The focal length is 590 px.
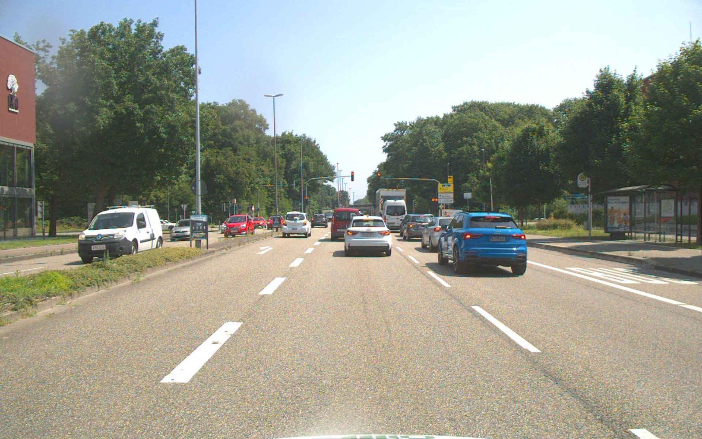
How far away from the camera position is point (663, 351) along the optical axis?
270 inches

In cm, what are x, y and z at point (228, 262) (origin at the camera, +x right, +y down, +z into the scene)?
(-398, 139, 1828)

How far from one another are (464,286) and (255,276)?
512cm

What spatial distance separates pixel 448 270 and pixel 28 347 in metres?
11.6

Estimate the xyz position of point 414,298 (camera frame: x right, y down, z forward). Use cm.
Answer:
(106, 145, 1094)

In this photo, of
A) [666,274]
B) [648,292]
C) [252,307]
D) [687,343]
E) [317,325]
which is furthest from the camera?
[666,274]

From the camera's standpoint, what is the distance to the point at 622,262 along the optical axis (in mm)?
19812

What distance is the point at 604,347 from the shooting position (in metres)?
6.98

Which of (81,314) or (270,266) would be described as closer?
(81,314)

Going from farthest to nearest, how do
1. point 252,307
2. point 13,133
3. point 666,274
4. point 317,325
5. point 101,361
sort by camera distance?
1. point 13,133
2. point 666,274
3. point 252,307
4. point 317,325
5. point 101,361

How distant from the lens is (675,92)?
23.5 meters

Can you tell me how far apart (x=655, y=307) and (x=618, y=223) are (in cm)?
2183

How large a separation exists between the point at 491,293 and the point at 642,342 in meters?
4.41

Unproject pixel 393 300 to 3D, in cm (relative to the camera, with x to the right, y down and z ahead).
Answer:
(67, 146, 1075)

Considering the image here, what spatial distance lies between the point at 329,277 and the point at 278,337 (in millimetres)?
7004

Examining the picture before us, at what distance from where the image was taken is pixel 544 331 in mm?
7927

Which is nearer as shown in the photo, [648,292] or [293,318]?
[293,318]

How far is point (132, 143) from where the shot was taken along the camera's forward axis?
43548mm

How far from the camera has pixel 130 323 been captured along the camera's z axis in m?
8.33

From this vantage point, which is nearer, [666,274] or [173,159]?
[666,274]

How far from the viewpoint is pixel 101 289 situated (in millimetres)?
11566

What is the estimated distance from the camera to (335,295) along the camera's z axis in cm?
1108

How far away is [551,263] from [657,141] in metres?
8.44
